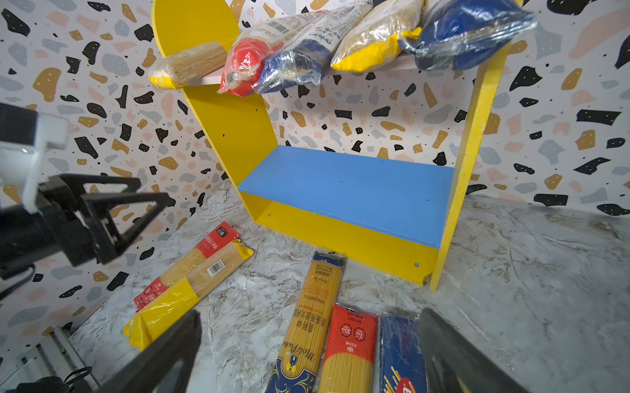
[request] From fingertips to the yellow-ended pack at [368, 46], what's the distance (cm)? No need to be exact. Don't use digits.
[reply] twenty-two centimetres
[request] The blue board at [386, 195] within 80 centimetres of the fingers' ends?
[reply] yep
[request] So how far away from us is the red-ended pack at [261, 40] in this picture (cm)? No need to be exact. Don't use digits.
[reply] twenty-seven centimetres
